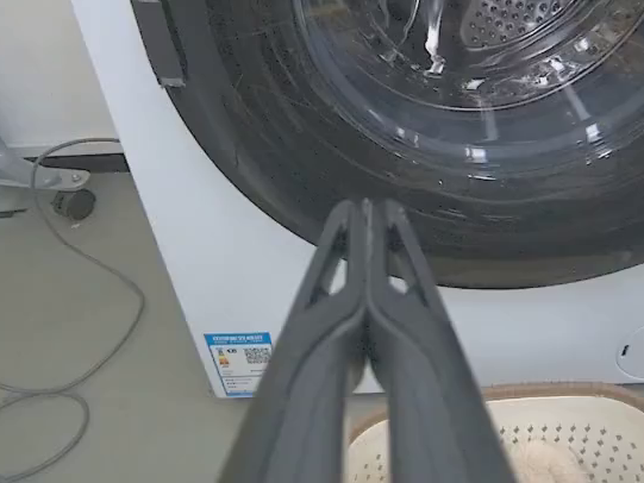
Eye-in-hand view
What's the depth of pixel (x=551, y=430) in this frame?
about 520 millimeters
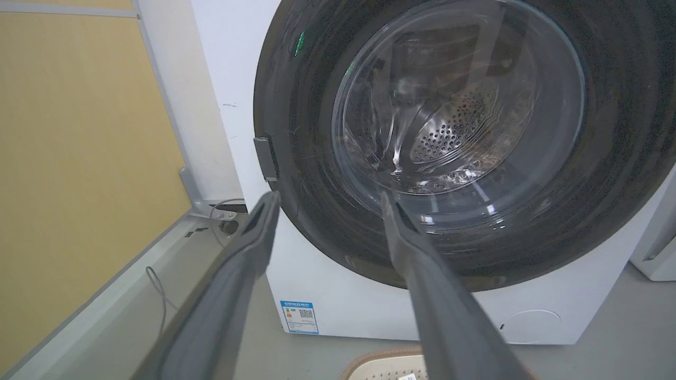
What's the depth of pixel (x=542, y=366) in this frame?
about 482 millimeters
